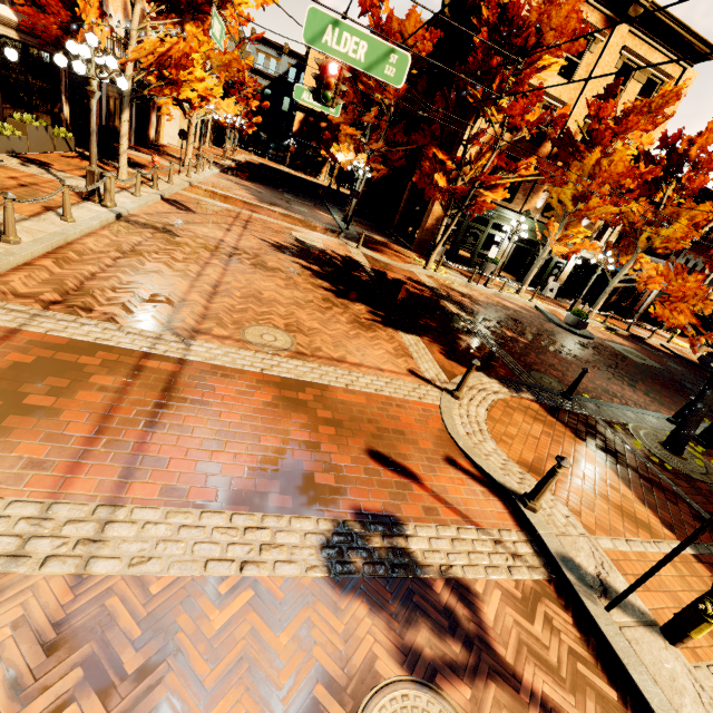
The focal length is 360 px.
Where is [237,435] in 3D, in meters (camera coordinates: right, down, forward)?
(-1.45, 0.96, 4.35)

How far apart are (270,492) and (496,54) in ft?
58.1

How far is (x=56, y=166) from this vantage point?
1165 cm

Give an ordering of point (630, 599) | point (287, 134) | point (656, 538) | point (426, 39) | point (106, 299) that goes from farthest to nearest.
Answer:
point (287, 134)
point (426, 39)
point (106, 299)
point (656, 538)
point (630, 599)

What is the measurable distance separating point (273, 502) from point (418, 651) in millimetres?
1819

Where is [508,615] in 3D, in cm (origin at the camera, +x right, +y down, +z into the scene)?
(149, 254, 350)

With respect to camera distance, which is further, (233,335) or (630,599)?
(233,335)

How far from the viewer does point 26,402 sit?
377cm

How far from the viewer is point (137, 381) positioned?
4.57 metres

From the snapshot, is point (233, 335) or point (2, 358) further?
point (233, 335)

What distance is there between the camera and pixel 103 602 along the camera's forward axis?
2568 millimetres

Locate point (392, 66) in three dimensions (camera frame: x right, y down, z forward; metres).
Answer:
(0.59, -4.74, 5.83)

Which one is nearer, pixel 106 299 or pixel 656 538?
pixel 656 538

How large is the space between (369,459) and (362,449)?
0.18 meters

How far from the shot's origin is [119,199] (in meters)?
10.7

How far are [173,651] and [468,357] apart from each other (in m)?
8.28

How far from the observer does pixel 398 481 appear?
15.0ft

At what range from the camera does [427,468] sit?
497 centimetres

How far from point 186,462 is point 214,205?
45.8 feet

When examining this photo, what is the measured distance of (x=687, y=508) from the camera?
6141mm

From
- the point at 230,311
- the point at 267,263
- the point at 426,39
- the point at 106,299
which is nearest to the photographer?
the point at 106,299

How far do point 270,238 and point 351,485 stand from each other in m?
11.1

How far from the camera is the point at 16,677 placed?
2131 mm
